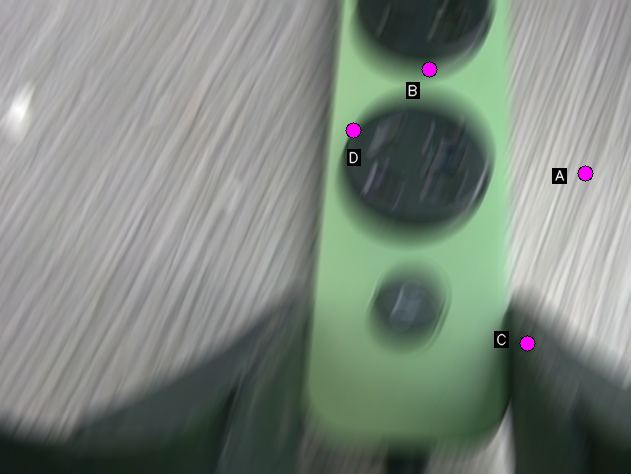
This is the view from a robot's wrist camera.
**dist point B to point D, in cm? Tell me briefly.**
My estimate is 2.6 cm.

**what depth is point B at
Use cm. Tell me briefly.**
It's 15.1 cm away.

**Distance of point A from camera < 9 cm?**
No.

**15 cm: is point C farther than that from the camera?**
No.

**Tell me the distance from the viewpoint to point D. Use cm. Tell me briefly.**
Its depth is about 14.8 cm.

